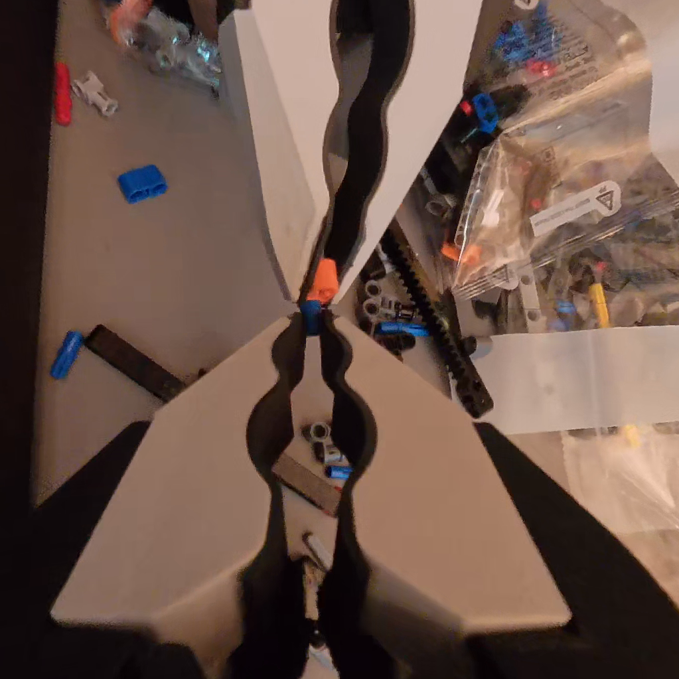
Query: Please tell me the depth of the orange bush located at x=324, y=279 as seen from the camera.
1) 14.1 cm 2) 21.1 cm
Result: 1
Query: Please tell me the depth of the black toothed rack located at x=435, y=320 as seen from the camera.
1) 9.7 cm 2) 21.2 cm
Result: 2
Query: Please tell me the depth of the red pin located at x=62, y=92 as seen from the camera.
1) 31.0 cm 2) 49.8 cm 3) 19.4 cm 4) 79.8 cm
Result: 3
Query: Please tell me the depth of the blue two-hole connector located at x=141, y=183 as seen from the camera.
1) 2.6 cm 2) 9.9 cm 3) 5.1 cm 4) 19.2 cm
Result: 4
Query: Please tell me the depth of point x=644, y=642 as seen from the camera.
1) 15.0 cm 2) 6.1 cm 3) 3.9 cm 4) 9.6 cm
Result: 2
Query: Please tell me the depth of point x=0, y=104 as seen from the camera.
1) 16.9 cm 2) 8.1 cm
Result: 1
